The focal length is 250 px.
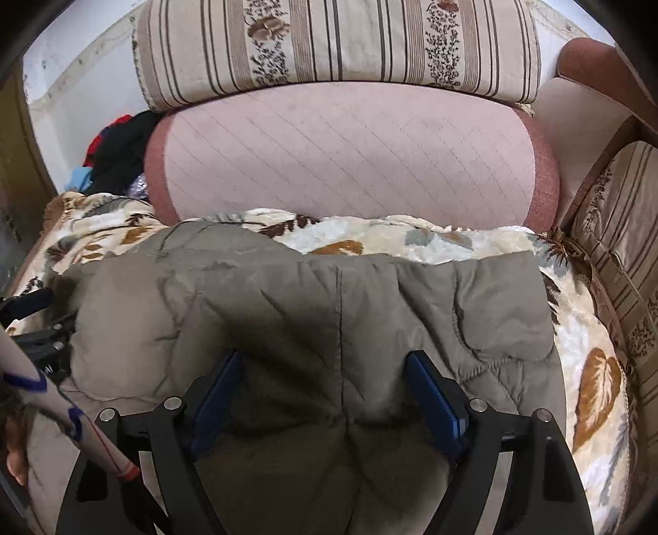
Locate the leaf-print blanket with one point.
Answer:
[592, 370]

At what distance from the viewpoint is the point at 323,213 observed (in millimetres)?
379

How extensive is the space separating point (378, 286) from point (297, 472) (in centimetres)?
9.7

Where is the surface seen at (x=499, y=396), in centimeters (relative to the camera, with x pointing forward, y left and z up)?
(9.7, -8.9, -5.7)

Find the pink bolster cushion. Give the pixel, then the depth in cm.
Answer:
(350,152), 31.3 cm

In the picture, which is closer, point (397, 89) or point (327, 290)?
point (327, 290)

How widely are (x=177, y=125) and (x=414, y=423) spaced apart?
51.2 centimetres

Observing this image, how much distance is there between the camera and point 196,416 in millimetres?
62

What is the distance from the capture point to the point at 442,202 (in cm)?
33.8

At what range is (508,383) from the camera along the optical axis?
3.93 inches

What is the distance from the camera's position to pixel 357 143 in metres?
0.307

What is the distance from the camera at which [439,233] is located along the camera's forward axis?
13.77 inches

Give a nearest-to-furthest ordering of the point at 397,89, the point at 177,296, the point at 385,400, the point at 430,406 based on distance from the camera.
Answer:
the point at 430,406, the point at 385,400, the point at 177,296, the point at 397,89

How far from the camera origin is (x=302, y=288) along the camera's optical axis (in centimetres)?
12.5

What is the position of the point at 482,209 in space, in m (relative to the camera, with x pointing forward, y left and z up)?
(0.331, -0.249, 0.118)

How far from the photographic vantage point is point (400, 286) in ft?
0.427

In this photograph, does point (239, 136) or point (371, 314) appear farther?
point (239, 136)

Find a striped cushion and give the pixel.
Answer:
[337,45]

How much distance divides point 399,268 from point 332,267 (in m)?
0.037

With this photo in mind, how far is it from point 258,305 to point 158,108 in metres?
0.488
